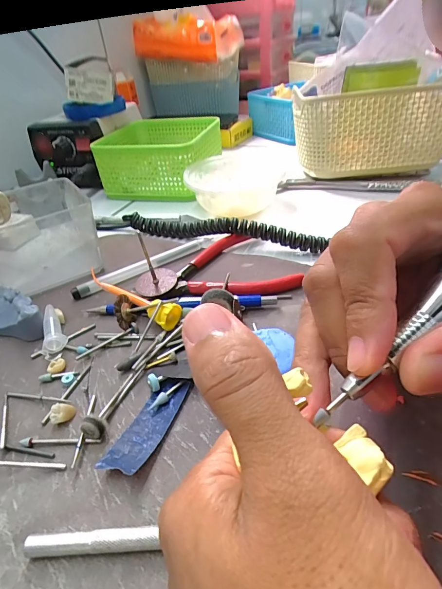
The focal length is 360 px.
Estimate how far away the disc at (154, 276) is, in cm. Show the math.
Endpoints: (141, 233), (138, 294)
True size ≈ 4.5 cm
Size in the image = √((141 − 138)² + (294 − 233)²) = 61 px
Distance from the camera = focal length × true size ÷ size in the image = 360 × 4.5 ÷ 61 = 26.6 cm
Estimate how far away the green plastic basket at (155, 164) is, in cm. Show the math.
Endpoints: (93, 157), (221, 152)
True size ≈ 16.6 cm
Size in the image = √((221 − 93)² + (157 − 152)²) = 128 px
Distance from the camera = focal length × true size ÷ size in the image = 360 × 16.6 ÷ 128 = 46.7 cm
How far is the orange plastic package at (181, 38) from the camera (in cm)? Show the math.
Endpoints: (132, 35), (244, 40)
True size ≈ 19.1 cm
Size in the image = √((244 − 132)² + (40 − 35)²) = 112 px
Distance from the camera = focal length × true size ÷ size in the image = 360 × 19.1 ÷ 112 = 61.4 cm
